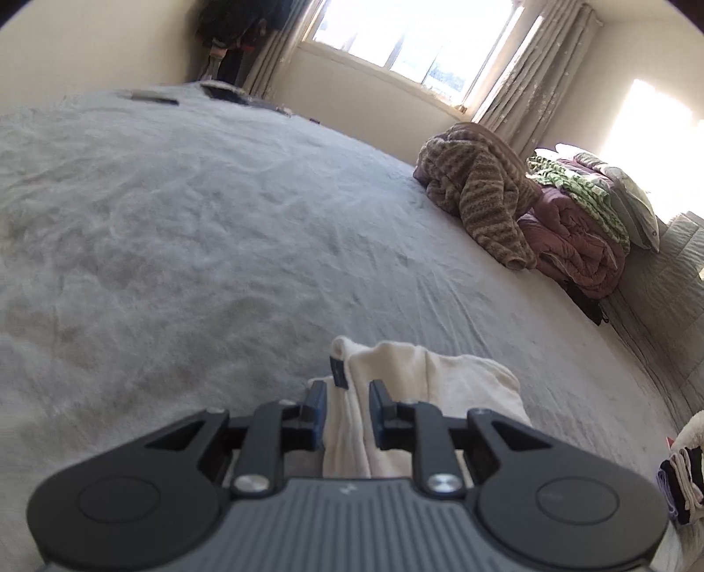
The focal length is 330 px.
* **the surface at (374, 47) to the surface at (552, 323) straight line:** 249.1 cm
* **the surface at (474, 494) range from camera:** 6.0 cm
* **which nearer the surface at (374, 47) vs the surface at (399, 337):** the surface at (399, 337)
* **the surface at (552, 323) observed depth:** 63.1 cm
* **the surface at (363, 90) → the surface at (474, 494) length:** 264.2 cm
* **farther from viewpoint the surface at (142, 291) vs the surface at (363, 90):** the surface at (363, 90)
